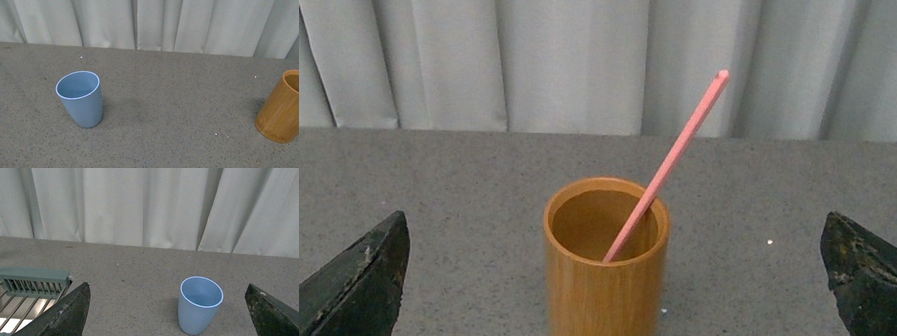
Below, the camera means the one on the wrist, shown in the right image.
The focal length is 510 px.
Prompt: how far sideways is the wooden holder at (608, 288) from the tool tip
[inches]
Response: Right 0.7 inches.

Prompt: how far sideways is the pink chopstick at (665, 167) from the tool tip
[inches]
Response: Right 2.2 inches.

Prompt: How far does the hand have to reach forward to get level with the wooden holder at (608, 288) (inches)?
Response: 5.0 inches.

